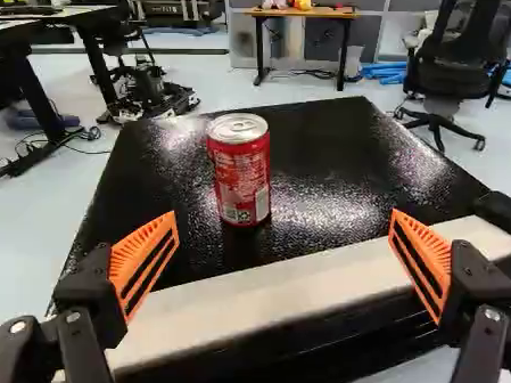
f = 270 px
Question: Give the depth of the red can relative to the camera. I need it in mm. Roughly is fine. Return JSON.
Answer: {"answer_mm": 249}

Question: From the image, estimate how long the red can really is. I need it in mm. Roughly is fine. Return JSON.
Answer: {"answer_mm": 115}

Question: The red can — how wide is it in reality (mm)? Roughly is fine. Return JSON.
Answer: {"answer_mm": 51}

